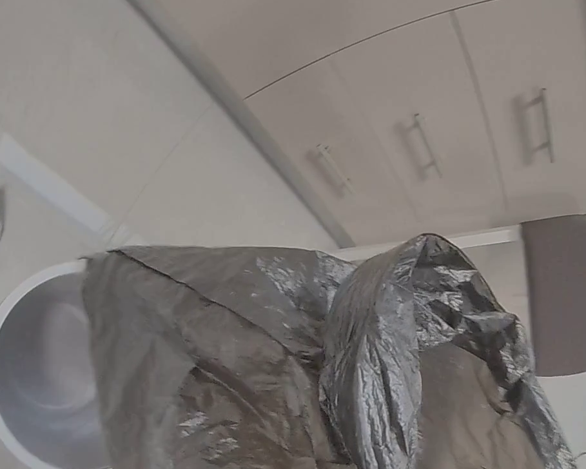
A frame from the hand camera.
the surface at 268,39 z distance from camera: 23.9 inches
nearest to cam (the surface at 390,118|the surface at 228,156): The surface at 390,118
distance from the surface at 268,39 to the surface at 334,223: 20.0 inches
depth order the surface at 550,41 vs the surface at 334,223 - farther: The surface at 334,223
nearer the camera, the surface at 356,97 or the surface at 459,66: The surface at 459,66
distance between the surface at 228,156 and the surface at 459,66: 20.9 inches
